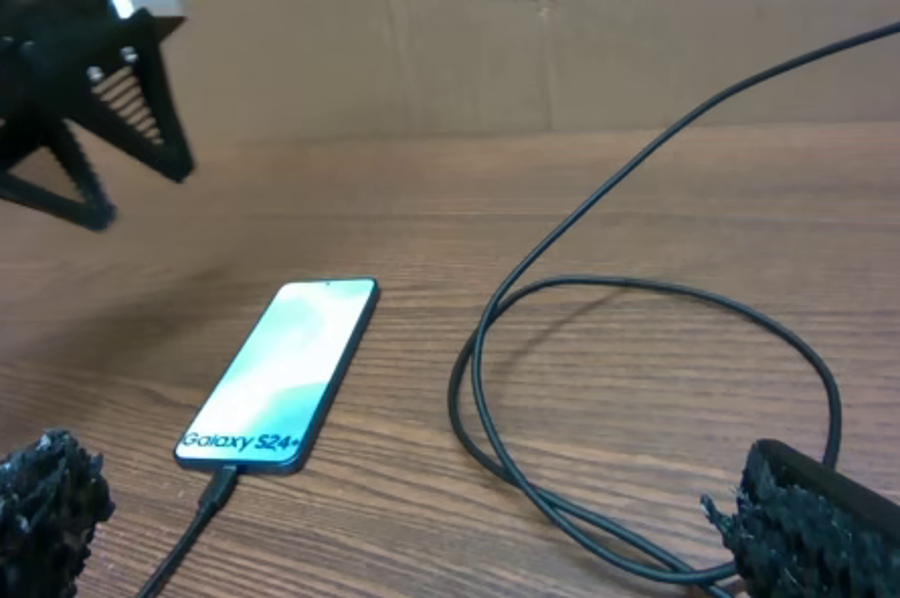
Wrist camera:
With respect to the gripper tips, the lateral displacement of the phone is 9.1 centimetres to the left.
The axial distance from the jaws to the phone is 20.6 centimetres.
